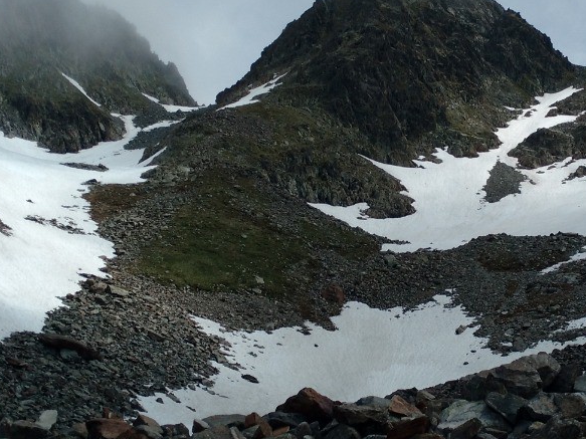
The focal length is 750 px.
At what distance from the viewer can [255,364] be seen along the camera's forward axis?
48.9 m

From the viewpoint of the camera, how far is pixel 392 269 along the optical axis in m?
73.2

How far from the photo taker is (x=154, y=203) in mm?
76524

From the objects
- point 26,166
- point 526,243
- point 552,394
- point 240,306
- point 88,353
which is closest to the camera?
point 552,394

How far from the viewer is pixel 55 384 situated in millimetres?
35581

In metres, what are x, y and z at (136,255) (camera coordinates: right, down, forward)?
(-11.46, 2.64, 62.24)

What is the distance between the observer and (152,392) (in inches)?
1539

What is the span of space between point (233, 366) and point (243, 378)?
1.48 m

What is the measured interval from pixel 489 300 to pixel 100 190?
3984cm

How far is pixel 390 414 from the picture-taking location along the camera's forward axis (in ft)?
46.3

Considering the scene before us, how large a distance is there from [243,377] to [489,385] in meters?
32.6

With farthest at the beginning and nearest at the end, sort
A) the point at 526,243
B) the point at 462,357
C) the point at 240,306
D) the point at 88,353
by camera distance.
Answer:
1. the point at 526,243
2. the point at 240,306
3. the point at 462,357
4. the point at 88,353

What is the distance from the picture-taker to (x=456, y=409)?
14.1m

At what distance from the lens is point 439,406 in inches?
627

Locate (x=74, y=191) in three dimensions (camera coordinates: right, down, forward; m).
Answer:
(-19.60, -2.88, 76.47)

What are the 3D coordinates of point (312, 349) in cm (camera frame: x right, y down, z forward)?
(172, 899, 5392)

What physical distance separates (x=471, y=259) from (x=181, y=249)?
88.8ft

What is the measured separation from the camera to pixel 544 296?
54.5 meters

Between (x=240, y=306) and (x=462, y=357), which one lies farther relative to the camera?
(x=240, y=306)

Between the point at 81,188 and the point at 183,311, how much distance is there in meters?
29.4

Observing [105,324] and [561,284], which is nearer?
[105,324]

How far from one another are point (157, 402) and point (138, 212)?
121 feet

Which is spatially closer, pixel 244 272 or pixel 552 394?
pixel 552 394
